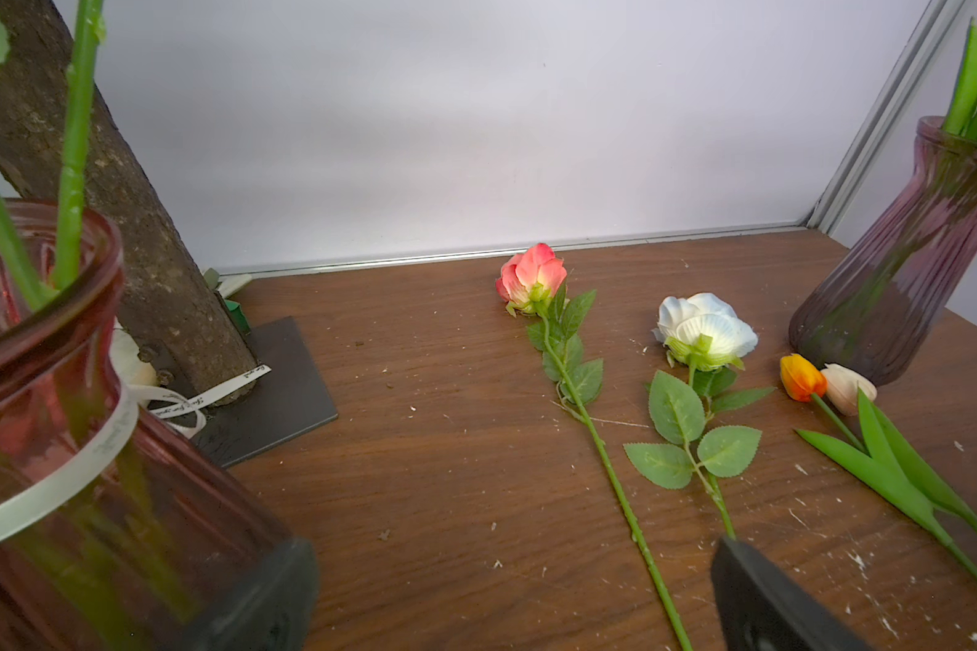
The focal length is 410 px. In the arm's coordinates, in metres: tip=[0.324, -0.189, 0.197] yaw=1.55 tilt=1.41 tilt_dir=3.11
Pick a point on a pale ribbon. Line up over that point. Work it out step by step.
Pale ribbon: pixel (76, 467)
Going straight down, the gripper lands: below the image
Gap right in the image ≈ -0.122 m
Gap up in the image ≈ 0.023 m
Image right, in the arm's axes = (cos(yaw), sin(yaw)) = (cos(1.55), sin(1.55)) = (0.021, 1.000)
Image up, in the arm's axes = (-sin(yaw), cos(yaw)) = (-1.000, 0.021)
Move = gap right * image right + gap up * image up = -0.122 * (0.021, 1.000) + 0.023 * (-1.000, 0.021) = (-0.026, -0.122) m
Target = tip + move = (0.324, -0.189) + (-0.026, -0.122) = (0.298, -0.311) m
Distance to move = sqrt((-0.026)^2 + (-0.122)^2) = 0.125 m
Lined up already (within 0.02 m)? 0.125 >= 0.02, so no
